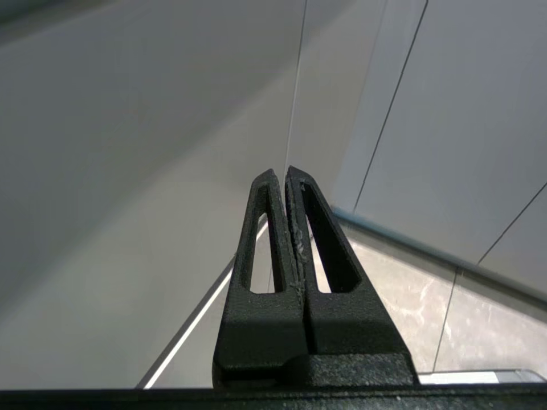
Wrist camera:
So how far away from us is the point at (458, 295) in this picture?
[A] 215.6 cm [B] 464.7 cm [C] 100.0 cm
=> C
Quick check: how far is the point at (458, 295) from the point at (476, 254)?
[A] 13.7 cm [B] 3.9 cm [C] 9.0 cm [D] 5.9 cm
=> A
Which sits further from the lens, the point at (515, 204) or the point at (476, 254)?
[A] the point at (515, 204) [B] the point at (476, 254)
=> B
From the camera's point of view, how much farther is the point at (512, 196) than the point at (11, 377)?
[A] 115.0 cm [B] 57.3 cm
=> B
